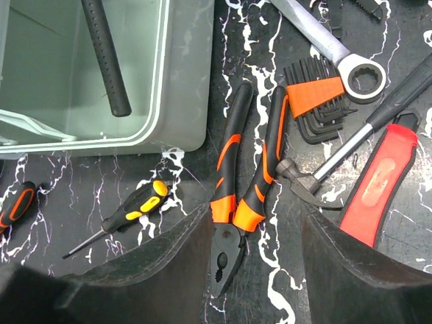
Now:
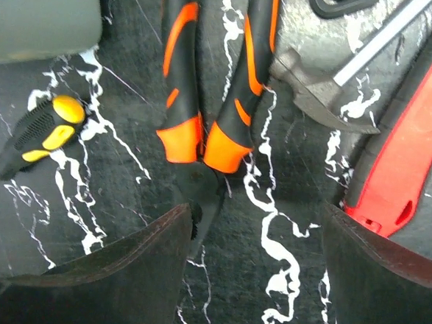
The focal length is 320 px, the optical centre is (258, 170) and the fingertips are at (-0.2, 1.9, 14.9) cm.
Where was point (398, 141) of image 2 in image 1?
[353, 212]
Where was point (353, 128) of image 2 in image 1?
[325, 204]
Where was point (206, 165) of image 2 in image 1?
[234, 225]
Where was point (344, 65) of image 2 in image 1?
[320, 167]
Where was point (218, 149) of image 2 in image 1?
[242, 214]
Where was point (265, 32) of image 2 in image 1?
[273, 147]
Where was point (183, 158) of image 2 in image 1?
[220, 219]
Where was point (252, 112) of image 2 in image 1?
[265, 194]
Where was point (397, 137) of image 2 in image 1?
[352, 209]
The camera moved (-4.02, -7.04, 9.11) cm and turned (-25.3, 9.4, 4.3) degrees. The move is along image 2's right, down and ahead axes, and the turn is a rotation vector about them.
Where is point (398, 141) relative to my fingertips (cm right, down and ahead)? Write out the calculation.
Match in image 1: (353, 212)
Lens distortion: small
Without the rotation = (353, 212) rotated by (25.3, -9.4, -4.3) degrees = (298, 62)
Shift in x = 298 - 398 = -100 px
Pixels from centre = 298 - 258 = 40 px
Depth = (focal length * move right - pixels from centre * move ahead) / shift = (320 * (-4.02) - 40 * 9.11) / (-100) = (-1286.4 - 364.4) / (-100) = -1650.8 / (-100) = 16.5 cm
Right of the camera = (x - centre x) * depth / focal length = (398 - 258) * 16.5 / 320 = 7.2 cm
Down from the camera = (y - centre y) * depth / focal length = (141 - 170) * 16.5 / 320 = -1.5 cm
From the fingertips = (right, down, depth) - fingertips = (7.2, -1.5, 16.5) - (-0.2, 1.9, 14.9) = (7.4, -3.4, 1.6) cm
If I closed now, would that point be between the fingertips? no
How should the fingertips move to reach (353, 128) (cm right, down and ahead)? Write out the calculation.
Match in image 1: (325, 204)
Lens distortion: small
Without the rotation = (325, 204) rotated by (25.3, -9.4, -4.3) degrees = (270, 56)
Shift in x = 270 - 353 = -83 px
Pixels from centre = 270 - 258 = 12 px
Depth = (focal length * move right - pixels from centre * move ahead) / shift = (320 * (-4.02) - 12 * 9.11) / (-83) = (-1286.4 - 109.32) / (-83) = -1395.72 / (-83) = 16.8 cm
Right of the camera = (x - centre x) * depth / focal length = (353 - 258) * 16.8 / 320 = 5.0 cm
Down from the camera = (y - centre y) * depth / focal length = (128 - 170) * 16.8 / 320 = -2.2 cm
From the fingertips = (right, down, depth) - fingertips = (5.0, -2.2, 16.8) - (-0.2, 1.9, 14.9) = (5.2, -4.1, 1.9) cm
If I closed now, would that point be between the fingertips? no
